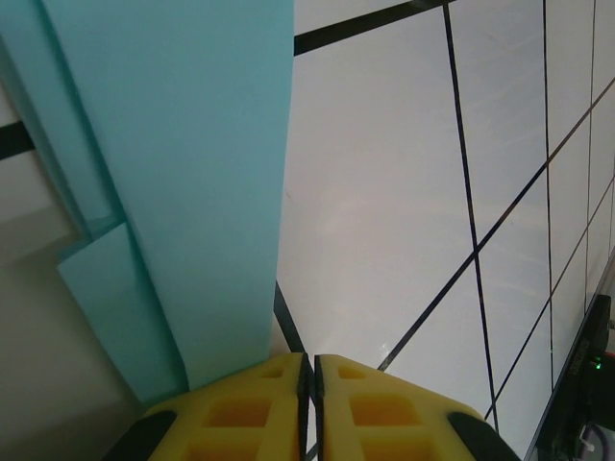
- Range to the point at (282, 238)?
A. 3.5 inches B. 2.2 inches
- A.
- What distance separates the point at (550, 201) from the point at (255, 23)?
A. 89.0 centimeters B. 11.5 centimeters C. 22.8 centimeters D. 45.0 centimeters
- C.
